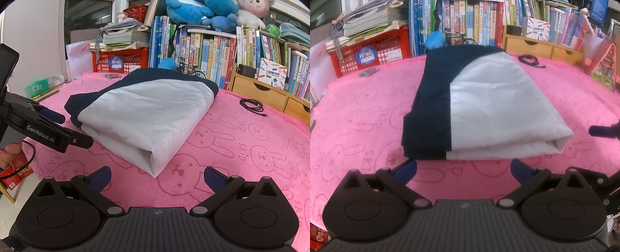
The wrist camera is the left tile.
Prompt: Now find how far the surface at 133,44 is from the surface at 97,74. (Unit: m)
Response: The actual distance between the surface at 97,74 and the surface at 133,44 is close to 0.273 meters.

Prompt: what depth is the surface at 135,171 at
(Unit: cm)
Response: The camera is separated from the surface at 135,171 by 19.6 centimeters.

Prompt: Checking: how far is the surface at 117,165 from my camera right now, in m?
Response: In camera coordinates, the surface at 117,165 has a depth of 0.204 meters.

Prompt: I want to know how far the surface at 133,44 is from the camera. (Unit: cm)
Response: The estimated depth of the surface at 133,44 from the camera is 47.8 centimeters.

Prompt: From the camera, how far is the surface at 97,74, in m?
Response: The surface at 97,74 appears at a camera distance of 0.649 meters.

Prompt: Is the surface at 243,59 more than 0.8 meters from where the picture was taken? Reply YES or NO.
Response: NO

